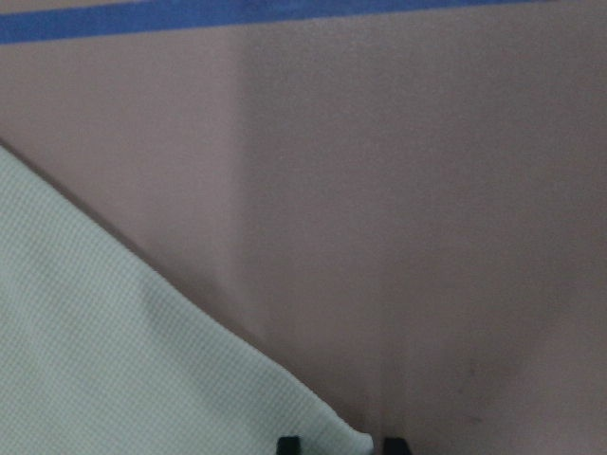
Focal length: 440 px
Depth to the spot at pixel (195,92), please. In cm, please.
Its depth is about 14.7 centimeters.
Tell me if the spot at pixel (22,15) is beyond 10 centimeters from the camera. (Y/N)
Y
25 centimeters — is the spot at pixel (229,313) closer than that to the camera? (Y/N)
Y
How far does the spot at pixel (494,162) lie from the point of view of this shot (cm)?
I'd estimate 13.8 centimeters.
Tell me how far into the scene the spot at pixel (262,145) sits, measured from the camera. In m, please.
The camera is 0.146 meters from the spot at pixel (262,145).
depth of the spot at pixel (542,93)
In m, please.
It's about 0.135 meters away.
